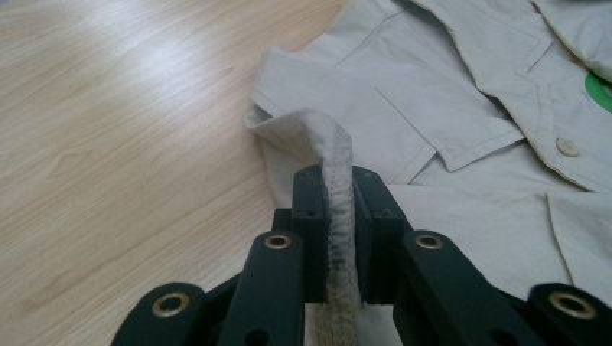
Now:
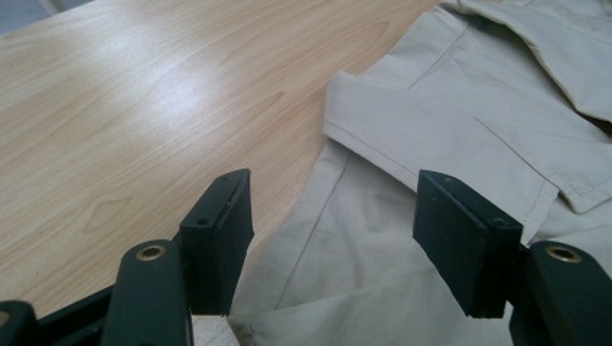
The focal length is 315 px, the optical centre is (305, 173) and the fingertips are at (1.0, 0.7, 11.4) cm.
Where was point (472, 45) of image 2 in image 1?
[401, 26]
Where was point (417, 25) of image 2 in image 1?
[351, 5]
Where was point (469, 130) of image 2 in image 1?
[367, 98]
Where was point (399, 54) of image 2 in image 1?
[334, 32]
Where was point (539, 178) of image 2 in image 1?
[421, 140]
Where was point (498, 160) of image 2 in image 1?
[388, 124]
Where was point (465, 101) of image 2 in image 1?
[385, 77]
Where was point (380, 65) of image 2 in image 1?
[316, 43]
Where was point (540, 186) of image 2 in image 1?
[421, 147]
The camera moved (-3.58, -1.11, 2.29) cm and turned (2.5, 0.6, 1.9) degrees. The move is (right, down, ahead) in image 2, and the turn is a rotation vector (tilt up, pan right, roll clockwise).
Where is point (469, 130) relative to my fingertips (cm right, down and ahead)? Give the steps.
Same point in image 1: (367, 98)
Lens distortion: small
Corrected for the turn = (367, 98) rotated by (-2.5, -0.6, -1.9) degrees = (361, 111)
Disparity in x = 361 - 469 = -108 px
Pixels from centre = 361 - 305 = 56 px
Depth = (focal length · move right - pixels from centre · move ahead) / disparity = (315 · (-3.58) - 56 · 2.29) / (-108) = (-1127.7 - 128.24) / (-108) = -1255.94 / (-108) = 11.6 cm
Right of the camera = (x - centre x) · depth / focal length = (469 - 305) · 11.6 / 315 = 6.0 cm
Down from the camera = (y - centre y) · depth / focal length = (130 - 173) · 11.6 / 315 = -1.6 cm
Offset = (right, down, depth) - fingertips = (6.0, -1.6, 11.6) - (1.0, 0.7, 11.4) = (5.0, -2.3, 0.2) cm
Would the fingertips close on that exact spot? no
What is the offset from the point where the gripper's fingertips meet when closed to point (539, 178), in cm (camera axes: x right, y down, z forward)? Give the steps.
Same point in image 1: (421, 140)
Lens distortion: small
Corrected for the turn = (421, 140) rotated by (-2.5, -0.6, -1.9) degrees = (416, 150)
Disparity in x = 416 - 539 = -123 px
Pixels from centre = 416 - 305 = 111 px
Depth = (focal length · move right - pixels from centre · move ahead) / disparity = (315 · (-3.58) - 111 · 2.29) / (-123) = (-1127.7 - 254.19) / (-123) = -1381.89 / (-123) = 11.2 cm
Right of the camera = (x - centre x) · depth / focal length = (539 - 305) · 11.2 / 315 = 8.3 cm
Down from the camera = (y - centre y) · depth / focal length = (178 - 173) · 11.2 / 315 = 0.2 cm
Offset = (right, down, depth) - fingertips = (8.3, 0.2, 11.2) - (1.0, 0.7, 11.4) = (7.3, -0.5, -0.2) cm
Would the fingertips close on that exact spot? no
